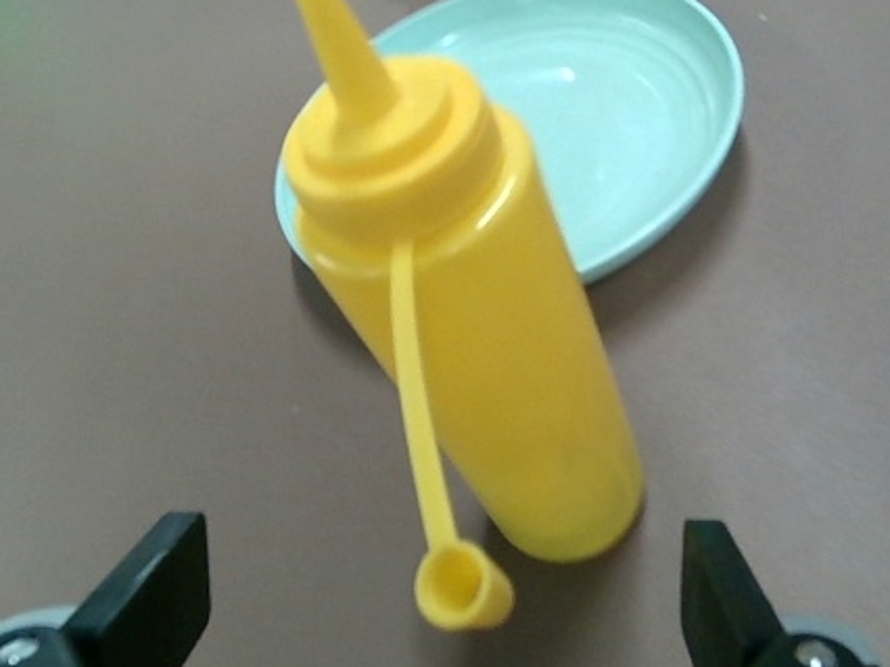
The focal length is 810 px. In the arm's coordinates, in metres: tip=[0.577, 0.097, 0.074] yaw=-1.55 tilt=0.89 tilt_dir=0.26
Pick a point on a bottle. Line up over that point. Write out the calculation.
Bottle: pixel (462, 304)
Where the gripper would land: (549, 645)
Offset right in the image ≈ 0.017 m, after correcting for the viewing angle (in raw pixels, the point is left of the landing spot)
Offset up in the image ≈ 0.023 m
Image right, in the arm's axes = (cos(yaw), sin(yaw)) = (cos(-1.55), sin(-1.55)) = (0.021, -1.000)
Image up, in the arm's axes = (-sin(yaw), cos(yaw)) = (1.000, 0.021)
Move = offset right × image right + offset up × image up = 0.017 × (0.021, -1.000) + 0.023 × (1.000, 0.021) = (0.023, -0.017) m
Target = tip + move = (0.577, 0.097) + (0.023, -0.017) = (0.600, 0.080) m
Distance to move = √(0.023² + (-0.017)²) = 0.029 m
Already lined up (within 0.02 m)? 0.029 ≥ 0.02, so no
